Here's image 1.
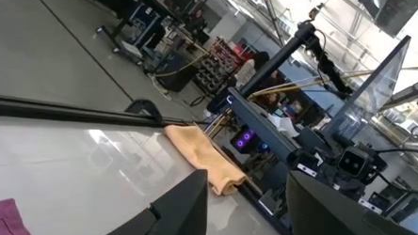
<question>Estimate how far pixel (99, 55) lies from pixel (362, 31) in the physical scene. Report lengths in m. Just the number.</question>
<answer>3.47</answer>
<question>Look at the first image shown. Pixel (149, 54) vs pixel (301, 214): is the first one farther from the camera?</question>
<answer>Yes</answer>
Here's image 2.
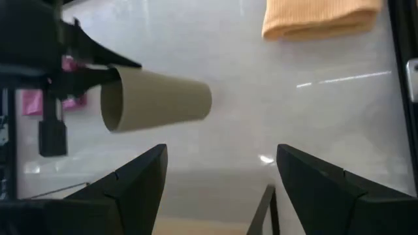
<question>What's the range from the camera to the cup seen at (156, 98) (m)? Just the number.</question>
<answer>0.23</answer>
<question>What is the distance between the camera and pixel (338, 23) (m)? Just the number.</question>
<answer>0.28</answer>
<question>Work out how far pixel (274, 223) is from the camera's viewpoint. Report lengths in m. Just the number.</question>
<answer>0.33</answer>
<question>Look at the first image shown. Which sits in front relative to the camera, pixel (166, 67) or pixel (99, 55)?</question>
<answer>pixel (99, 55)</answer>
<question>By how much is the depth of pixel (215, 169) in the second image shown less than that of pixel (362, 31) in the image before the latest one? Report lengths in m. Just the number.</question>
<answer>3.83</answer>
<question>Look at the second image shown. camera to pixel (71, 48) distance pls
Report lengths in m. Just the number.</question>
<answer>0.20</answer>
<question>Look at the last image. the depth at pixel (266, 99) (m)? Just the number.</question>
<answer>0.34</answer>
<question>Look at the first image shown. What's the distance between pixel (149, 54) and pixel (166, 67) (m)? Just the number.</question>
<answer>0.28</answer>
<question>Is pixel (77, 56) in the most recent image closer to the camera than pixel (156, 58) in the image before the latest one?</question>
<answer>Yes</answer>
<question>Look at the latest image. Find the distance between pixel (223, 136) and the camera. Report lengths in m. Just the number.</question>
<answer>0.36</answer>
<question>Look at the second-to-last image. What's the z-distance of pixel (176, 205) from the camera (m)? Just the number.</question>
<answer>0.08</answer>
